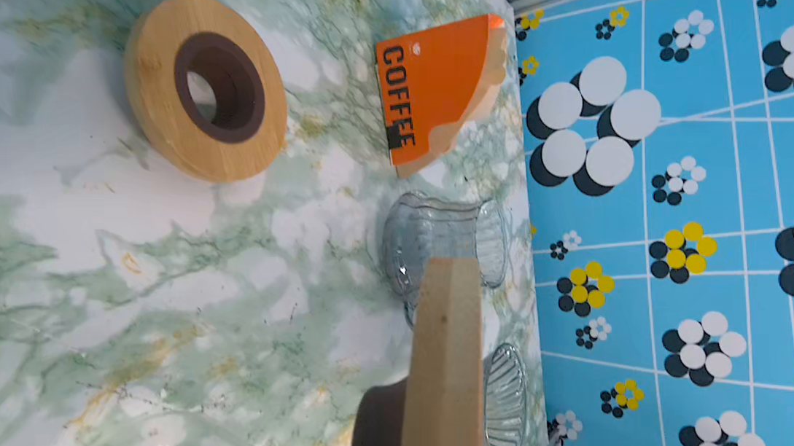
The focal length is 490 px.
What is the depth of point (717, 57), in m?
0.763
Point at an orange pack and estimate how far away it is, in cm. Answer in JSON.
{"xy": [443, 73], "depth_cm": 44.4}
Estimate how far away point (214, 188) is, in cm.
30.7
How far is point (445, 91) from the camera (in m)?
0.445
